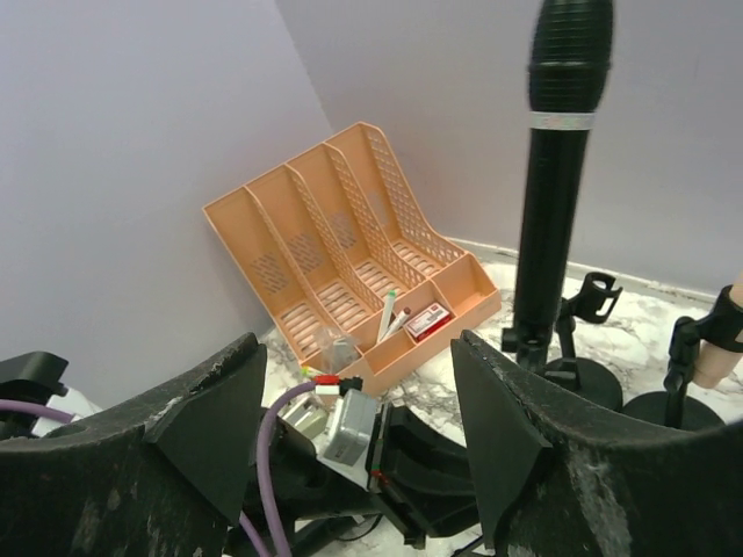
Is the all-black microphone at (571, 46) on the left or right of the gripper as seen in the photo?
right
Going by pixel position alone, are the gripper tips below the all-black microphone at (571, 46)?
yes
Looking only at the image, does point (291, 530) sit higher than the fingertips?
no
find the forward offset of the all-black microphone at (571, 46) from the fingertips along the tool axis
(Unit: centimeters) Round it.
17 centimeters
